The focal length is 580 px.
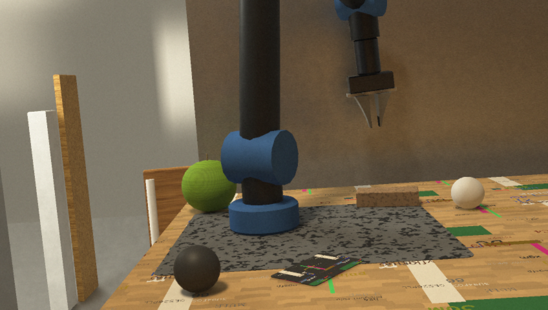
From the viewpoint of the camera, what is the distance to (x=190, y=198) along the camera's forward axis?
847 mm

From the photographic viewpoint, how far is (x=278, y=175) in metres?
0.708

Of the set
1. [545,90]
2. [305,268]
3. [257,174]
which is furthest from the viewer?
[545,90]

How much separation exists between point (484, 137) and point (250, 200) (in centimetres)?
63.8

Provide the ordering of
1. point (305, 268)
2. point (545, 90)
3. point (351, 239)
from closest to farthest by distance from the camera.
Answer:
point (305, 268), point (351, 239), point (545, 90)

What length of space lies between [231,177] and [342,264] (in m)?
0.215

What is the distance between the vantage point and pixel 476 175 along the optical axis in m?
1.177

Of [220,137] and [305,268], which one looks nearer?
[305,268]

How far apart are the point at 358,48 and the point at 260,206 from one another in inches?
17.63

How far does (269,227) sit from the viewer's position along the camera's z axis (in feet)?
2.317

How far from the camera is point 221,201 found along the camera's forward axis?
0.848 meters

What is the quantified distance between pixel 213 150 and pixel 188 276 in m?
0.682

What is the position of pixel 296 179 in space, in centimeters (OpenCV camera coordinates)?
(4.5, 4.9, 118.5)

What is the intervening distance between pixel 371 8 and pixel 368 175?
342 millimetres

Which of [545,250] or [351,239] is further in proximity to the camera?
[351,239]

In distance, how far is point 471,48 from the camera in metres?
1.146

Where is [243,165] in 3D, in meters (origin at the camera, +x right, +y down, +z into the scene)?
(-0.037, 0.012, 0.714)

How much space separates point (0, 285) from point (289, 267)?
2.125 feet

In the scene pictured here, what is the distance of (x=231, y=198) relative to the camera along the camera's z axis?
0.863m

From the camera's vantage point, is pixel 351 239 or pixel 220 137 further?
pixel 220 137

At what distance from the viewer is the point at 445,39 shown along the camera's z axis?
1145 mm

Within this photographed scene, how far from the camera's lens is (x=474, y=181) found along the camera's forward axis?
2.519 ft

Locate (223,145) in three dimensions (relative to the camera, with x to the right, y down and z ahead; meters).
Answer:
(-0.063, -0.012, 0.732)
